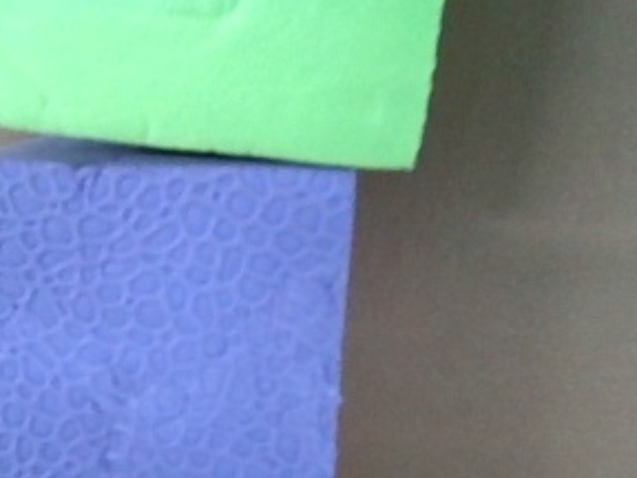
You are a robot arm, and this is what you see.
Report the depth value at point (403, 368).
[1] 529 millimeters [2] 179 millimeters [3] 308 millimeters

2

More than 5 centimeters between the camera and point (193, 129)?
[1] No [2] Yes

2

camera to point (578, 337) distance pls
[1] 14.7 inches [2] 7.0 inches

2

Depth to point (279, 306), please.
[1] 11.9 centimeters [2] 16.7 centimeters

1

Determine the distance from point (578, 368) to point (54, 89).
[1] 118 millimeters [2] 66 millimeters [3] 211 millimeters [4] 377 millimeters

1

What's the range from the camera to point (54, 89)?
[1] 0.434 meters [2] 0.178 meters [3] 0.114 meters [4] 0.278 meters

3

